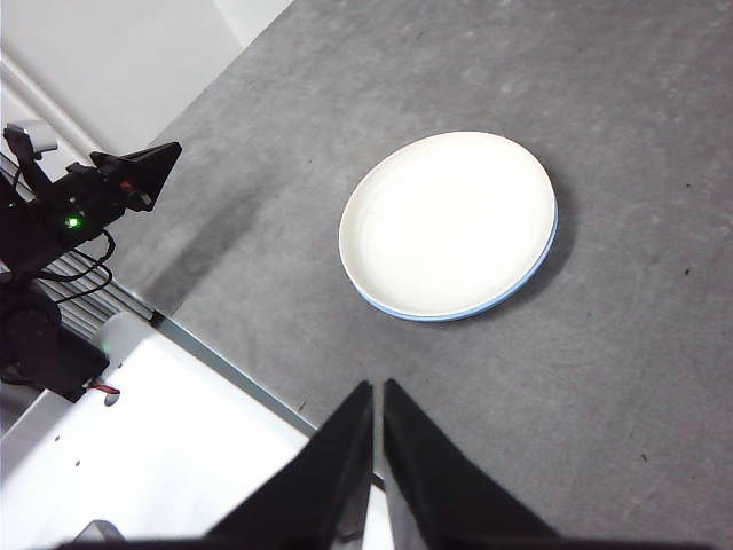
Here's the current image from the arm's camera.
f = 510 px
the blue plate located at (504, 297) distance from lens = 0.411 m
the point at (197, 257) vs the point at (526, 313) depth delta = 0.197 m
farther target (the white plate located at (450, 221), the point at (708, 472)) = The white plate located at (450, 221)
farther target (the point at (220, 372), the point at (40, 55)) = The point at (40, 55)
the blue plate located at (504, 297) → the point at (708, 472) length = 0.173 m
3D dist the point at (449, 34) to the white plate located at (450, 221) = 0.326 m
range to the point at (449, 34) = 0.683 m
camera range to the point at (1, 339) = 0.451 m
